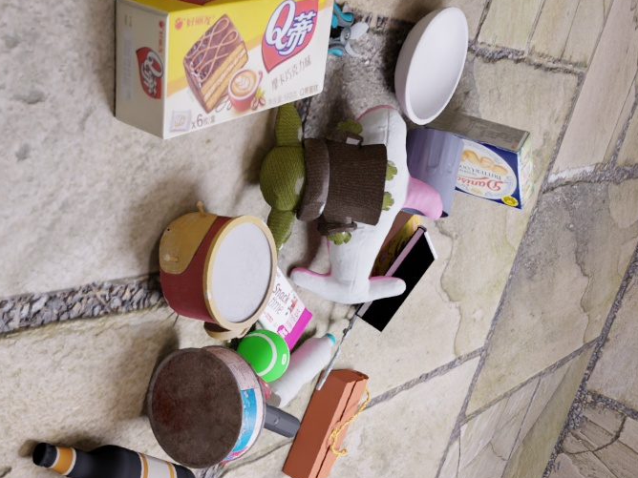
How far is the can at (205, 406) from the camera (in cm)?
95.2
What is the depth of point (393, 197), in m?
1.03
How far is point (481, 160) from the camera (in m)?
1.25
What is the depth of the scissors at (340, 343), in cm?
125.9
